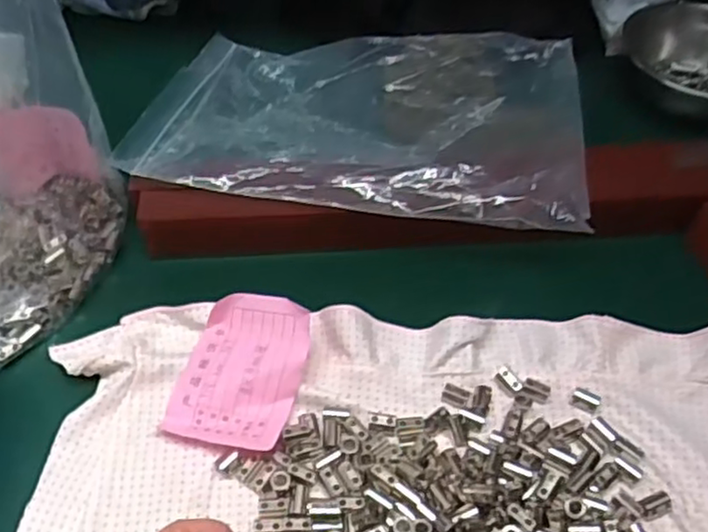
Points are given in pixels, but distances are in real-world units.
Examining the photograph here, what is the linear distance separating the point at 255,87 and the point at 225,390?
0.858 feet

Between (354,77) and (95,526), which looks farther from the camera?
(354,77)

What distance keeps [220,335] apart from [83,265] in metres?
0.110

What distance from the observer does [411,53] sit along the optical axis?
523mm

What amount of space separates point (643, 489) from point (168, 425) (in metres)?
0.248

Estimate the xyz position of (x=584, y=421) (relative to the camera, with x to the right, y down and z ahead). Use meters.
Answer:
(0.124, 0.083, 0.373)

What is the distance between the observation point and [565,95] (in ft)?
1.529

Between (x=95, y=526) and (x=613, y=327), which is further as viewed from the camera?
(x=613, y=327)

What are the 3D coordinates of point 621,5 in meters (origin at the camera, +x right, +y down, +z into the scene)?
(0.226, -0.220, 0.586)

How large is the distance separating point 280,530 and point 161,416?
93 mm

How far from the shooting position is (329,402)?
0.372 metres

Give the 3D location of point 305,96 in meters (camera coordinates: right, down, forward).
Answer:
(-0.037, -0.129, 0.528)

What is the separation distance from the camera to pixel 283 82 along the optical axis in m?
0.544

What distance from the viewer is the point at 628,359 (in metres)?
0.400

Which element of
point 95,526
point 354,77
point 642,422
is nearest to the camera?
point 95,526

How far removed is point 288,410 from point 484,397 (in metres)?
0.107

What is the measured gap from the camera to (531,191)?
16.11 inches

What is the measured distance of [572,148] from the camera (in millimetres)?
443

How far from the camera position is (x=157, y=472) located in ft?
1.158

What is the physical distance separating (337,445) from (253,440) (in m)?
0.043

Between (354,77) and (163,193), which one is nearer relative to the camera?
(163,193)

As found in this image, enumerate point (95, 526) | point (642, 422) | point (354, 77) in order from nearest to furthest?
point (95, 526), point (642, 422), point (354, 77)

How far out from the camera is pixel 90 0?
2.024 feet
